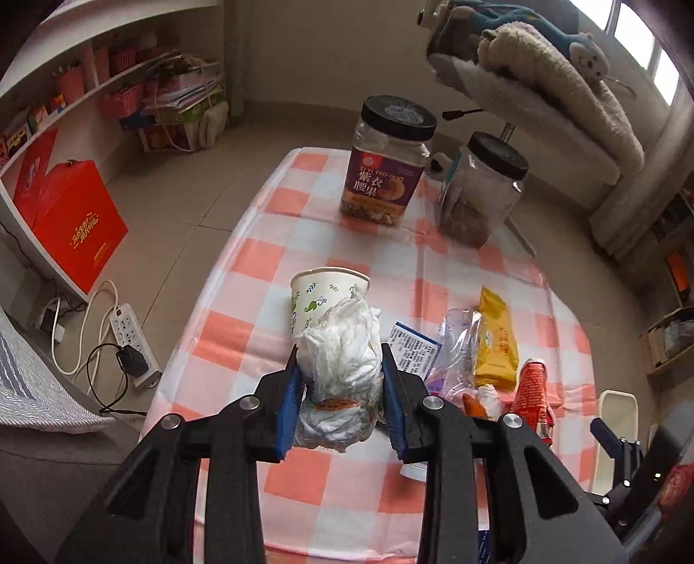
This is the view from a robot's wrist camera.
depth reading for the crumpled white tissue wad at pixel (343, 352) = 94 millimetres
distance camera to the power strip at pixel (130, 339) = 461 millimetres
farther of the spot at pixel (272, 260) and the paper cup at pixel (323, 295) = the spot at pixel (272, 260)
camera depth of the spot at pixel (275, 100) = 1012 millimetres
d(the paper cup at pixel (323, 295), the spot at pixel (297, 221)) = 158 millimetres
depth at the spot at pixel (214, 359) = 256 millimetres
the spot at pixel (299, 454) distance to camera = 219 millimetres
